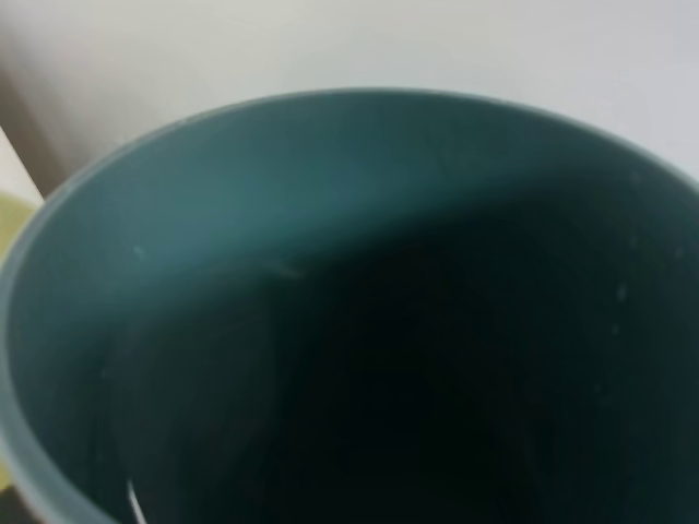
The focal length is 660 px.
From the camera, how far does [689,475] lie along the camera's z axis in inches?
3.63

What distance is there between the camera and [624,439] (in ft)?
0.373

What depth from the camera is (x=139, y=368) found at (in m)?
0.119

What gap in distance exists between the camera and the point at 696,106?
0.281 meters

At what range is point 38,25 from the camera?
11.94 inches

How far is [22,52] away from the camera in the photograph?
0.298 meters

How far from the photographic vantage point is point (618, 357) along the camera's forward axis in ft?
0.413

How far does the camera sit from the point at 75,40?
311mm
